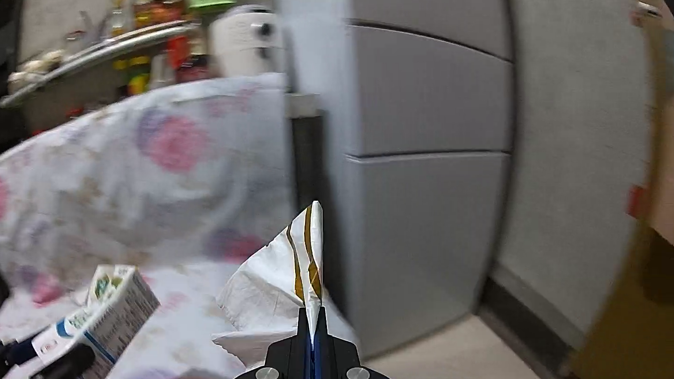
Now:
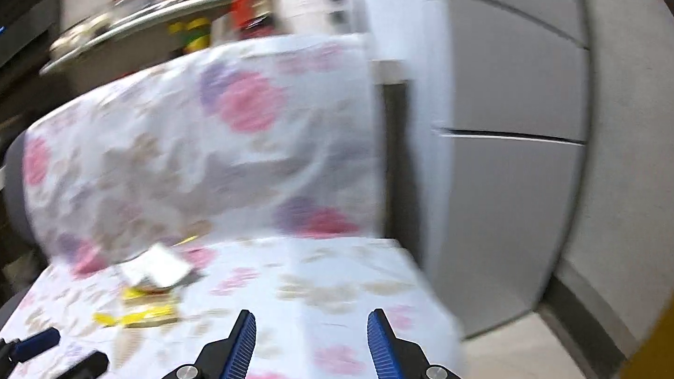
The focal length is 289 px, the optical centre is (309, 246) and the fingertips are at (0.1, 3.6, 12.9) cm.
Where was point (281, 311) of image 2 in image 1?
[209, 329]
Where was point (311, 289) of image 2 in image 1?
[235, 309]
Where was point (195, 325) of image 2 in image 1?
[137, 342]
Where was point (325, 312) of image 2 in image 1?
[244, 328]
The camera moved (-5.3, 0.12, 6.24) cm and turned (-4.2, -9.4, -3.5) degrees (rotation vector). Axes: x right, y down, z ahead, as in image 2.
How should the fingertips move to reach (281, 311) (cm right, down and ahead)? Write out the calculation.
In image 1: (209, 329)
Lens distortion: too large to triangulate
Depth ≈ 32.7 cm
Right of the camera ≈ -3.2 cm
Down from the camera ≈ 7.6 cm
From the fingertips = (right, down, depth) − fingertips = (-3.2, 7.6, 32.7) − (0.1, 3.6, 12.9) = (-3.3, 4.0, 19.8) cm
Would the fingertips close on that exact spot? no
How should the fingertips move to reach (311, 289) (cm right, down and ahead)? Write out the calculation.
In image 1: (235, 309)
Lens distortion: too large to triangulate
Depth ≈ 35.6 cm
Right of the camera = (x − centre x) × depth ÷ focal length = (311 − 309) × 35.6 ÷ 289 = 0.2 cm
Down from the camera = (y − centre y) × depth ÷ focal length = (289 − 246) × 35.6 ÷ 289 = 5.3 cm
From the fingertips = (right, down, depth) − fingertips = (0.2, 5.3, 35.6) − (0.1, 3.6, 12.9) = (0.1, 1.7, 22.7) cm
Would the fingertips close on that exact spot? no
